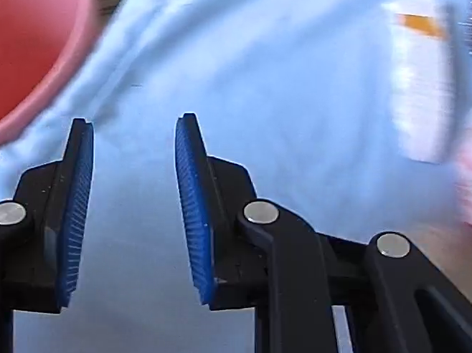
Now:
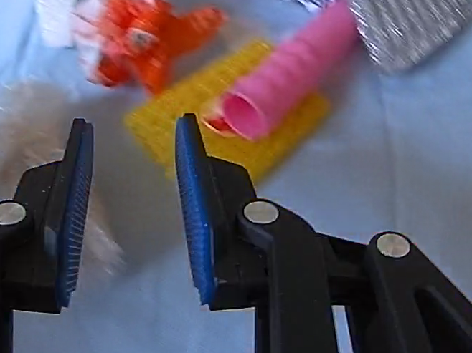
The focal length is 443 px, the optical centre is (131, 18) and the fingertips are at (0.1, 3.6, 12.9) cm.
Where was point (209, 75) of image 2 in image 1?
out of view
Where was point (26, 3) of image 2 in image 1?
[358, 76]
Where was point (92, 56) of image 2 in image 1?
out of view
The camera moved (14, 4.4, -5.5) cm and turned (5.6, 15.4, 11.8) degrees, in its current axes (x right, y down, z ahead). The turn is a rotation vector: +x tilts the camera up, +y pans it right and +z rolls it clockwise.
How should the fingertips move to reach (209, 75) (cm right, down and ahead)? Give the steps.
Same point in image 1: out of view, so can't triangulate
Depth ≈ 19.9 cm
Right of the camera = (x - centre x) × depth / focal length = (209 - 131) × 19.9 / 443 = 3.5 cm
Down from the camera = (y - centre y) × depth / focal length = (75 - 18) × 19.9 / 443 = 2.6 cm
Offset = (right, down, depth) - fingertips = (3.5, 2.6, 19.9) - (0.1, 3.6, 12.9) = (3.4, -1.0, 7.0) cm
If I closed now, would that point be between the fingertips? no
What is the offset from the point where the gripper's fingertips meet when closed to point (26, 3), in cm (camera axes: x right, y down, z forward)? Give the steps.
Same point in image 1: (358, 76)
Lens distortion: too large to triangulate
Depth ≈ 29.3 cm
Right of the camera ≈ -7.1 cm
Down from the camera ≈ -1.0 cm
Offset = (right, down, depth) - fingertips = (-7.1, -1.0, 29.3) - (0.1, 3.6, 12.9) = (-7.2, -4.6, 16.4) cm
If I closed now, would that point be between the fingertips? no
